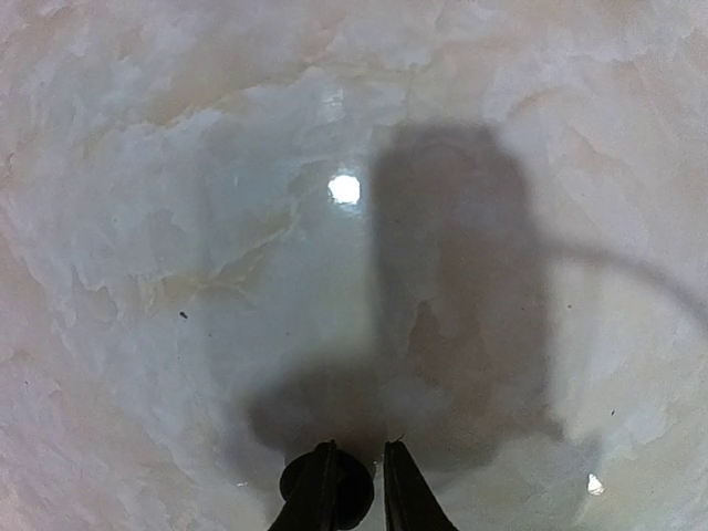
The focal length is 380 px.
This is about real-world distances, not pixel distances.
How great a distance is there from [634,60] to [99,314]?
0.178 m

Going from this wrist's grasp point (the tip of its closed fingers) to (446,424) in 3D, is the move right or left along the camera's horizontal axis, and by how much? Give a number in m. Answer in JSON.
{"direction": "right", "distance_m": 0.024}

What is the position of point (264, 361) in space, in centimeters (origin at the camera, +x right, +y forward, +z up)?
(-2.4, 9.7, -2.6)

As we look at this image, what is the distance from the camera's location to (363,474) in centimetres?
9.6

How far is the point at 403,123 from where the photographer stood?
84 millimetres

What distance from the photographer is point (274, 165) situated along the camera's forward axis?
0.089 meters

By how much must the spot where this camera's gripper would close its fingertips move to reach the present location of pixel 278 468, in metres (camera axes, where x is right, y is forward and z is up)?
(-0.025, 0.010, -0.010)

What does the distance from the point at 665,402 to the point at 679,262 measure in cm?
4.6

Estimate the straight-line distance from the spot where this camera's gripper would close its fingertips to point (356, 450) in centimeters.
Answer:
0.6

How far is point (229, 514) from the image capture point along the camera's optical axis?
10.9cm

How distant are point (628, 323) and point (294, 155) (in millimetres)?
101

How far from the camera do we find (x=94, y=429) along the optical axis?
110mm

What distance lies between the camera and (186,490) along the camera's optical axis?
0.358 ft

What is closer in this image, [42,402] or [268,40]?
[268,40]

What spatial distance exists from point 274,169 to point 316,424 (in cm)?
6.9

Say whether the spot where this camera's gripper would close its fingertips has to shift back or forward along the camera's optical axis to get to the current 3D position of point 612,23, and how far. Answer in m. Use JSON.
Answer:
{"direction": "back", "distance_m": 0.020}

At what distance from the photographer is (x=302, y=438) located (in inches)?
3.93

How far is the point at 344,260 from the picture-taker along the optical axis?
91 mm

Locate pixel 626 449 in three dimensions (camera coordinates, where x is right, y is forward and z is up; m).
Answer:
(0.089, 0.091, -0.061)

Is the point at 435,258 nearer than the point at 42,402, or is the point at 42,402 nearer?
the point at 435,258

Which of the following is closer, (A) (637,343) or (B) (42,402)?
(A) (637,343)

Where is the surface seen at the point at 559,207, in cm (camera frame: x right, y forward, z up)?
(5.0, 8.3, 1.4)

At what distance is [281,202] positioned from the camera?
3.54 inches

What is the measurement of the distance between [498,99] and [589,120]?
1.00 inches

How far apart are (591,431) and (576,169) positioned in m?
0.077
